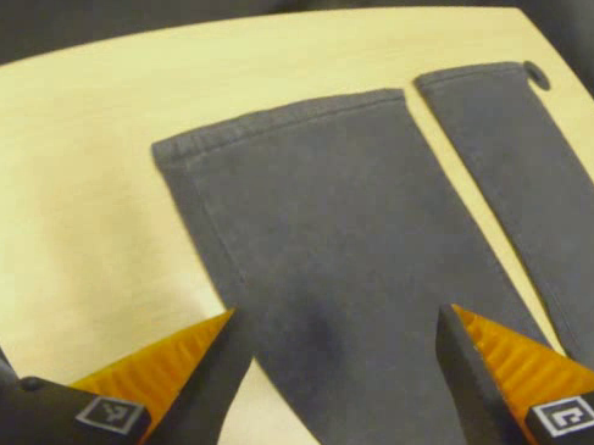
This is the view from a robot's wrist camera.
Is a wooden table visible? Return JSON.

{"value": true}

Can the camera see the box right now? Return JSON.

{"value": false}

Would you say the cuffs at (x=286, y=122) sits under 100 millimetres away from the camera? Return JSON.

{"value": false}

